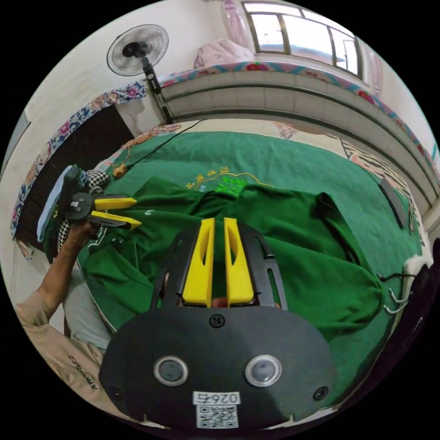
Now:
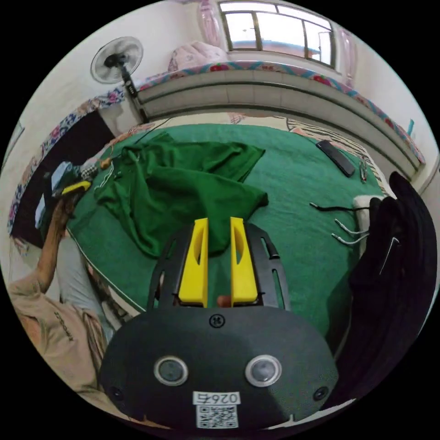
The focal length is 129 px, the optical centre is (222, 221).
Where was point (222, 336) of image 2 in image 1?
on the gripper
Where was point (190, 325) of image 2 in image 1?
on the gripper
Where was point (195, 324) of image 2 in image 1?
on the gripper
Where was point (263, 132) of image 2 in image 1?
[327, 159]
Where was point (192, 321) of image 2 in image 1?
on the gripper
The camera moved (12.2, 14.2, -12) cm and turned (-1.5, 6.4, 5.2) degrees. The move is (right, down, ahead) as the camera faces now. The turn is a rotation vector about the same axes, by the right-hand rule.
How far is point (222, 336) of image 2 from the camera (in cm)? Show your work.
In image 1: it moves with the camera, so can't triangulate
Estimated depth ≈ 3.9 cm
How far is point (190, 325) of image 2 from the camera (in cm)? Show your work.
In image 1: it moves with the camera, so can't triangulate
Estimated depth ≈ 4.2 cm
